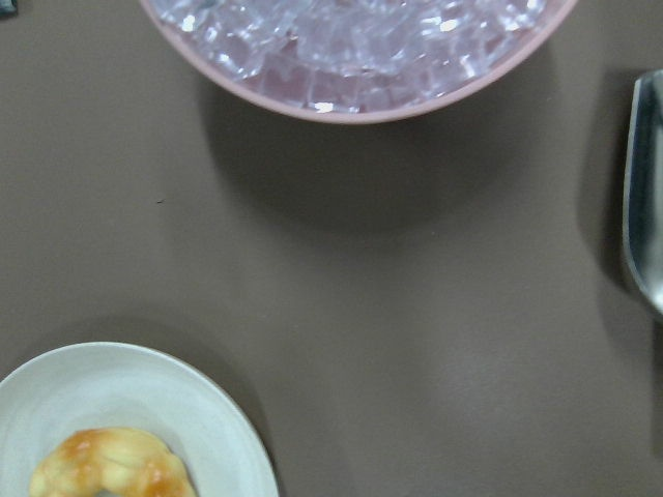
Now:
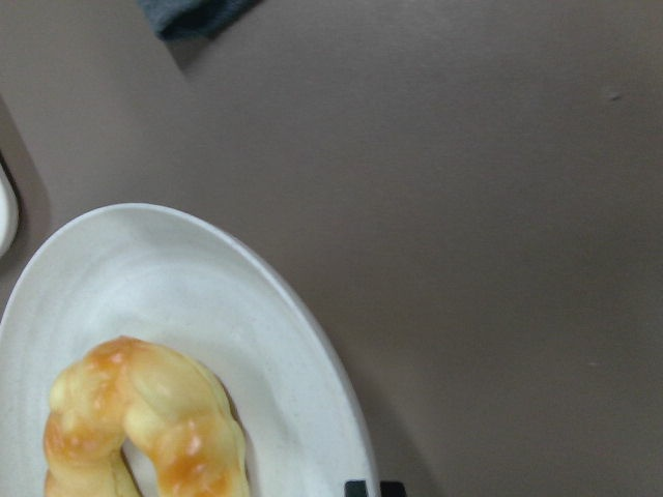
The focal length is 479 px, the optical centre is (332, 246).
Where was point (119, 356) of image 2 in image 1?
moved
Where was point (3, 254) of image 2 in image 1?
out of view
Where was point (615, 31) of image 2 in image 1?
[173, 157]
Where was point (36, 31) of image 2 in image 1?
out of view
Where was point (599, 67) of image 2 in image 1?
[157, 178]
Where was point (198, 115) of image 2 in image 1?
out of view
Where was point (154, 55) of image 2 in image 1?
out of view
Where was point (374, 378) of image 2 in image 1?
out of view
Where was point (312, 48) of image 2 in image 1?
out of view
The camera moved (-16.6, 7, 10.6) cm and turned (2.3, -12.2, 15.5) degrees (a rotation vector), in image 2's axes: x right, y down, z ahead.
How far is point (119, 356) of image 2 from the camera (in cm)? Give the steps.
In image 1: it moved, so can't triangulate
Depth ≈ 19.4 cm
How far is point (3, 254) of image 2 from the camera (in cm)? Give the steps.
In image 1: out of view, so can't triangulate
Depth ≈ 31.6 cm
